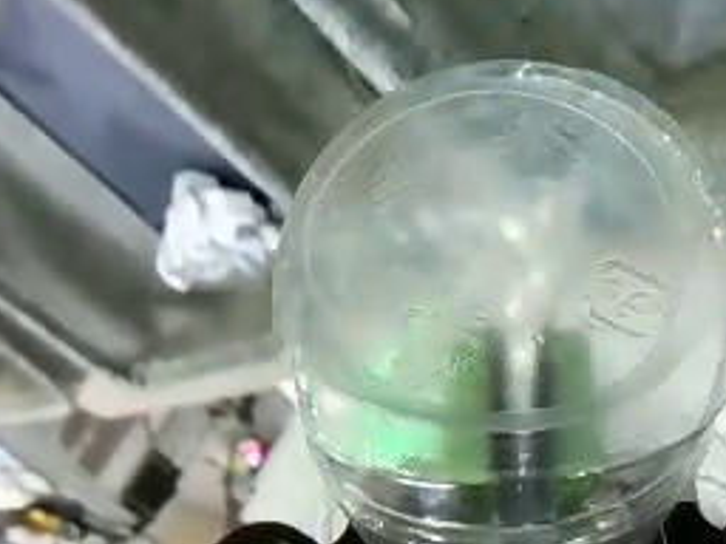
What's the camera depth reading for the cup at [514, 287], in m? Format: JSON
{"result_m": 0.094}

farther from camera: pixel [129, 497] or pixel [333, 233]? Format: JSON
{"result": "pixel [129, 497]"}

Estimate the depth separation of pixel [231, 497] relative to pixel [662, 194]. (in m) Format: JSON
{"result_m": 2.409}

Which is nearer to us in this shot, pixel [463, 151] or pixel [239, 446]? Format: JSON
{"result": "pixel [463, 151]"}

